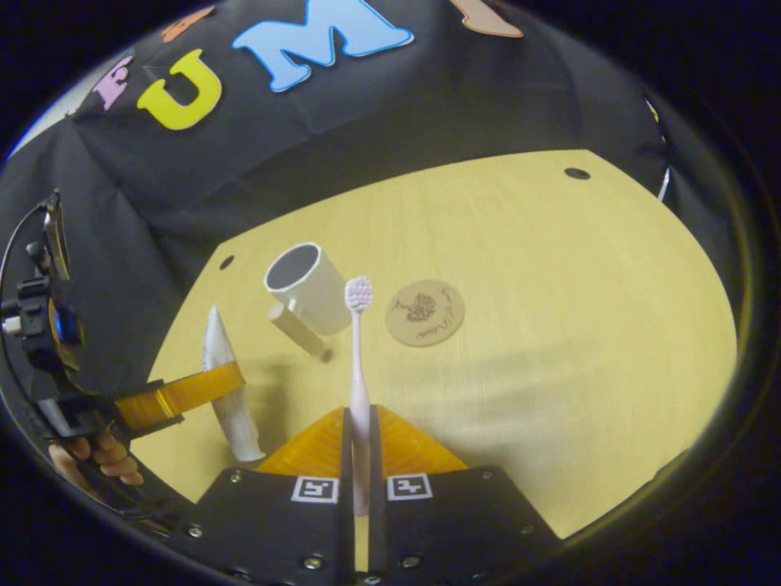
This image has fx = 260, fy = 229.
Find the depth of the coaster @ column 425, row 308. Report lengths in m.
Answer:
0.272 meters
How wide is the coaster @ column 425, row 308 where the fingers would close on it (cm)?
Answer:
8.7 centimeters
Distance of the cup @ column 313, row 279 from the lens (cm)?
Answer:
25.2 centimeters
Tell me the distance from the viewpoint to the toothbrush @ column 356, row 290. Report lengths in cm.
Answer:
14.3 centimeters
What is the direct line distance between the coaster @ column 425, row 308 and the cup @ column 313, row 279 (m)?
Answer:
0.121 meters
